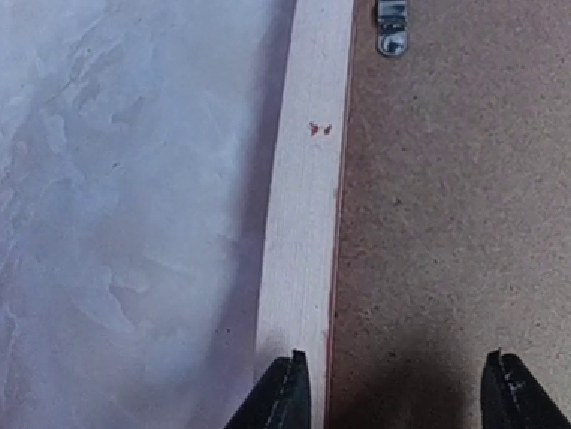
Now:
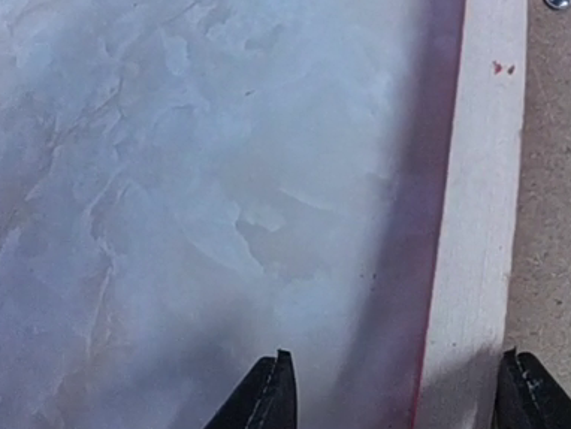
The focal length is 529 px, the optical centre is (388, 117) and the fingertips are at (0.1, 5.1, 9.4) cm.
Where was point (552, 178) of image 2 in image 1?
[381, 232]
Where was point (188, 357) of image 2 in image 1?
[80, 407]
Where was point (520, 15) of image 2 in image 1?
[341, 71]
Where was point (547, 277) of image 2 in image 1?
[378, 330]
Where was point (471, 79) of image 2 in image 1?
[288, 143]
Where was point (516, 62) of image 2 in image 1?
[333, 120]
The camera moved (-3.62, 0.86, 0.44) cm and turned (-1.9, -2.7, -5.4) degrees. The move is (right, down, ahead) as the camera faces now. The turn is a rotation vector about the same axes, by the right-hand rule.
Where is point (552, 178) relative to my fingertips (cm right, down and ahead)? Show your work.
In image 1: (381, 232)
Lens distortion: small
Without the rotation = (381, 232) rotated by (1.9, 2.7, 5.4) degrees = (396, 214)
Parallax in x = 396 - 552 = -156 px
Pixels from centre = 396 - 388 = 8 px
Depth = (focal length * move right - pixels from centre * move ahead) / parallax = (529 * (-3.62) - 8 * 0.44) / (-156) = (-1914.98 - 3.52) / (-156) = -1918.5 / (-156) = 12.3 cm
Right of the camera: about 3.9 cm
Down from the camera: about 1.5 cm
Offset = (right, down, depth) - fingertips = (3.9, 1.5, 12.3) - (0.1, 5.1, 9.4) = (3.8, -3.6, 2.9) cm
Would the fingertips close on that exact spot? no
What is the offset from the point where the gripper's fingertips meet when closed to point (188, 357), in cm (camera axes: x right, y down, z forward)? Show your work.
In image 1: (80, 407)
Lens distortion: too large to triangulate
Estimated depth: about 11.4 cm
Right of the camera: about -4.9 cm
Down from the camera: about 5.9 cm
Offset = (right, down, depth) - fingertips = (-4.9, 5.9, 11.4) - (0.1, 5.1, 9.4) = (-5.0, 0.8, 2.0) cm
Would the fingertips close on that exact spot? no
